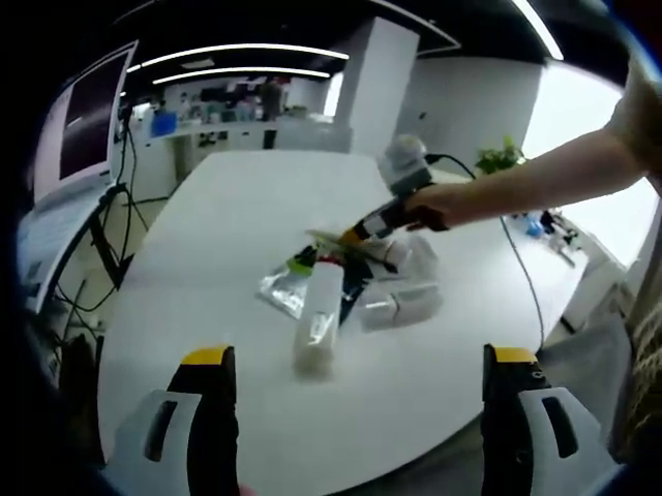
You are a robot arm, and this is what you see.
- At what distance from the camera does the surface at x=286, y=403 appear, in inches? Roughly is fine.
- 6 in
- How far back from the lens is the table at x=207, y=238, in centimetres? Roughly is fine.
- 32 cm
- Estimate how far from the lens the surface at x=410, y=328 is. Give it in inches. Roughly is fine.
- 10 in
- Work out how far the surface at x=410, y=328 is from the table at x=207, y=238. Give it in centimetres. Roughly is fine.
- 35 cm
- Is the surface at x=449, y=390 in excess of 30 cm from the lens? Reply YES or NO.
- NO
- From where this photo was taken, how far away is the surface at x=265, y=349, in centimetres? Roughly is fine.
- 20 cm
